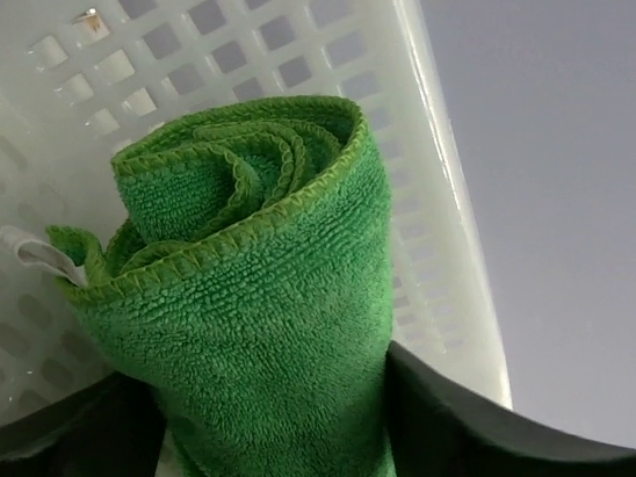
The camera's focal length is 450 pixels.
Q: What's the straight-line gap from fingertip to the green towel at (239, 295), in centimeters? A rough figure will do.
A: 7cm
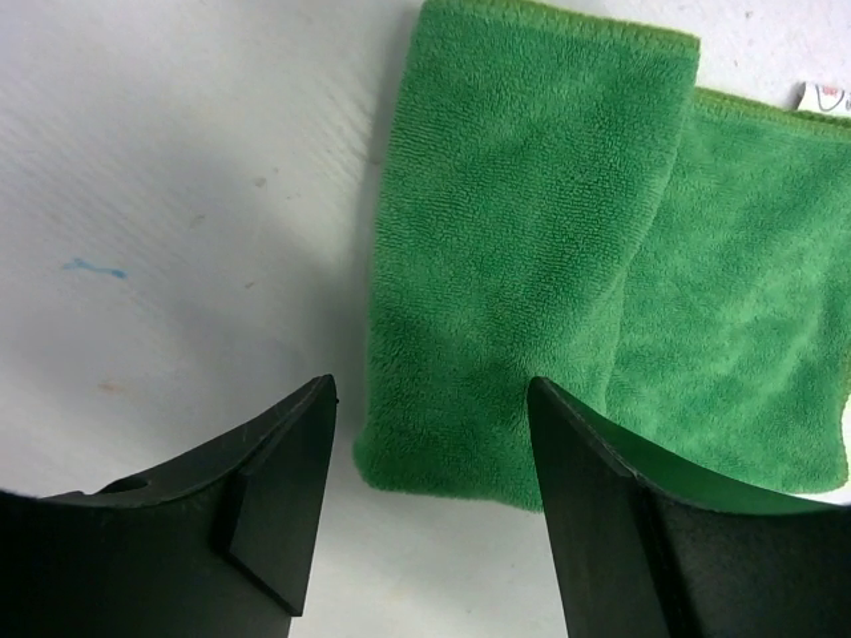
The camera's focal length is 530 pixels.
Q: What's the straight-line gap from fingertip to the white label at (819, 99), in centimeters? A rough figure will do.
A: 20cm
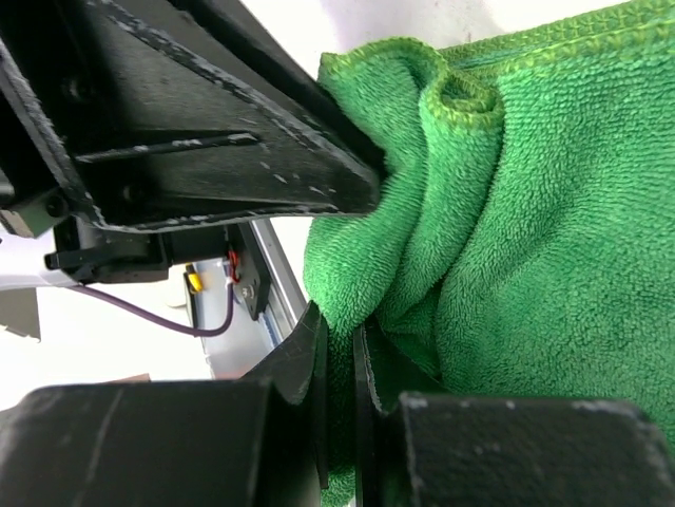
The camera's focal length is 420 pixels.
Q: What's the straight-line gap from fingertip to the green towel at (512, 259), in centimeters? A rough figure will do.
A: 6cm
